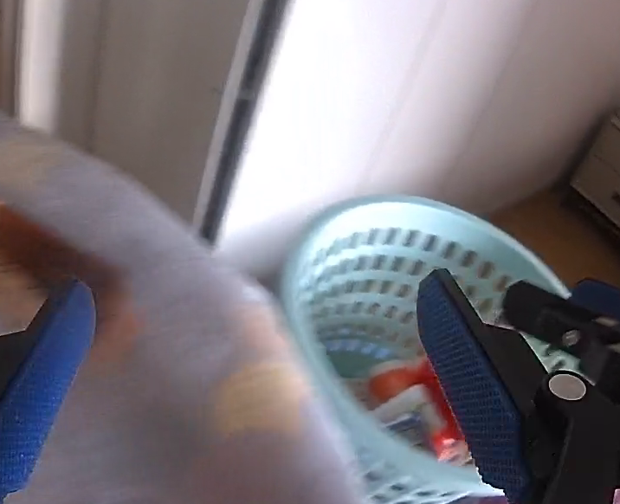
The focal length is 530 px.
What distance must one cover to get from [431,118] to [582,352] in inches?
38.55

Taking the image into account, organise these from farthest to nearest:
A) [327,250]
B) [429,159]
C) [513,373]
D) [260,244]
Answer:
[429,159]
[260,244]
[327,250]
[513,373]

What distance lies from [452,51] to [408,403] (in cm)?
72.8

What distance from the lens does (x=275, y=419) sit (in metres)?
0.256

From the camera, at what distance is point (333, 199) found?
105.2 cm

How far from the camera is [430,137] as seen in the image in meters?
1.123

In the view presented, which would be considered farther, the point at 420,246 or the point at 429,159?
the point at 429,159

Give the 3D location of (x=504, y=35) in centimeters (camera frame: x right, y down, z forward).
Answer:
(42.6, -43.9, 101.7)

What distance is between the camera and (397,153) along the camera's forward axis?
1.084m

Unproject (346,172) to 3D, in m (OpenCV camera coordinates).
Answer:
(0.071, -0.149, 1.008)

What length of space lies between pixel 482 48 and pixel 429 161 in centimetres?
29.5

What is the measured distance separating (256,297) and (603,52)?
1.644 m

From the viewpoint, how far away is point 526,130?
4.787 ft

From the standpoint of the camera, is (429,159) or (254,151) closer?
(254,151)

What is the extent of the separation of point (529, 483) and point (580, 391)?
0.019 metres

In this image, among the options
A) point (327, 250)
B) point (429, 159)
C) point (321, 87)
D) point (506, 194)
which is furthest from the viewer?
point (506, 194)

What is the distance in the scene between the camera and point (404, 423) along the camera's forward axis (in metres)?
0.433

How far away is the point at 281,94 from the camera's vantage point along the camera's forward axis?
2.377ft

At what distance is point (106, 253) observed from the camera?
0.285m

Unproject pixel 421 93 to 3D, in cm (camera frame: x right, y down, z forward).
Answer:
(21.8, -29.6, 97.8)

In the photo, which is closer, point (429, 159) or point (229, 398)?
point (229, 398)

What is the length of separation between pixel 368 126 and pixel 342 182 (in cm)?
13.3

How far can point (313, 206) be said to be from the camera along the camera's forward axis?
1.014 m
